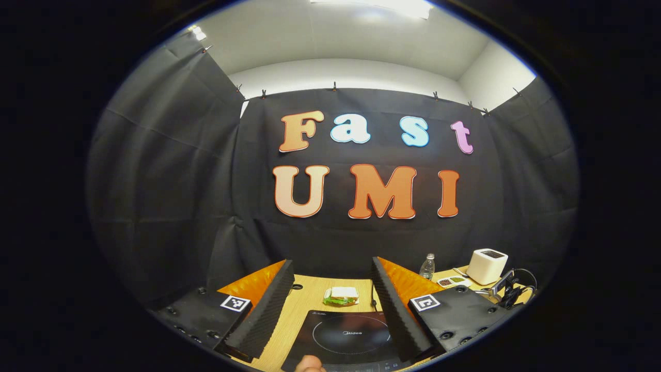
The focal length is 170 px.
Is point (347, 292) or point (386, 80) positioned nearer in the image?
point (347, 292)

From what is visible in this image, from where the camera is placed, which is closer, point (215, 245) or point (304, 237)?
point (215, 245)

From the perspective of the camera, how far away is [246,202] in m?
0.96

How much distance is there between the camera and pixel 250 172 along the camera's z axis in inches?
40.36

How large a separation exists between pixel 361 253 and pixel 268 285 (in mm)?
842

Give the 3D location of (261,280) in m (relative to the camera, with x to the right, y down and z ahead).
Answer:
(-0.049, 0.075, 0.095)

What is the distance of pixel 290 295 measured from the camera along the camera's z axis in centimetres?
56.7

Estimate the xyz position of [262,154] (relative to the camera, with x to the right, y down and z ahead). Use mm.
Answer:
(-463, -266, 1052)

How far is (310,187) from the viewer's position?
949 mm

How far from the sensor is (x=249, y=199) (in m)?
0.98

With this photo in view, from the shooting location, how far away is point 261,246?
929 mm

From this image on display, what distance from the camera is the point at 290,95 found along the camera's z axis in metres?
1.14

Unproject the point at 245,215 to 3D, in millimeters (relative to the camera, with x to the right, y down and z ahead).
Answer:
(-531, 197, 936)

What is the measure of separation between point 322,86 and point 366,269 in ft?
5.32

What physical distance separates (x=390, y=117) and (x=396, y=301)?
3.797ft

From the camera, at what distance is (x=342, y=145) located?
97.2 centimetres

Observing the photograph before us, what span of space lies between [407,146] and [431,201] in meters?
0.40

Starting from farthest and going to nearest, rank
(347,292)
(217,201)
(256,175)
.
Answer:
1. (256,175)
2. (217,201)
3. (347,292)

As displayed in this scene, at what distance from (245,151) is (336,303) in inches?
45.71

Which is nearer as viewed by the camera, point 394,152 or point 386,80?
point 394,152

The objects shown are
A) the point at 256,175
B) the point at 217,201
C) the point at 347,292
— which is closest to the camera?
the point at 347,292

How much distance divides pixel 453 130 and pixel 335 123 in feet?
2.85

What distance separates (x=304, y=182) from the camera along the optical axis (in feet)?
3.15
